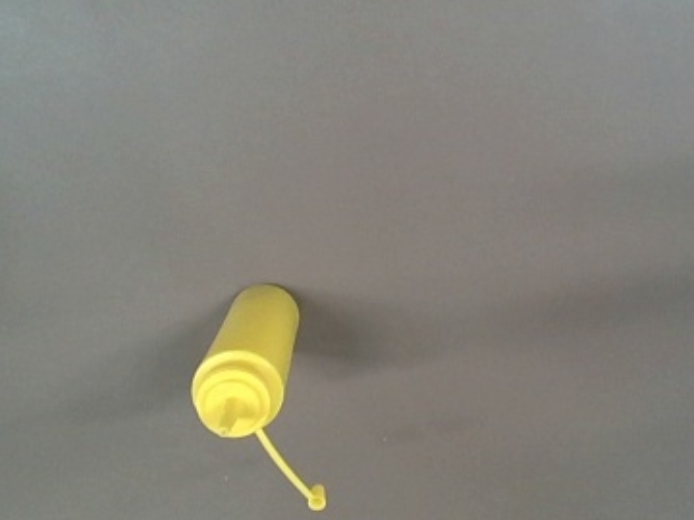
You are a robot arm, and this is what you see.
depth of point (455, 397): 21.3 in
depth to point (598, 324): 20.8 in
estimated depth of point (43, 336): 21.0 in
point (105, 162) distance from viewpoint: 19.8 in
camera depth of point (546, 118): 19.4 in
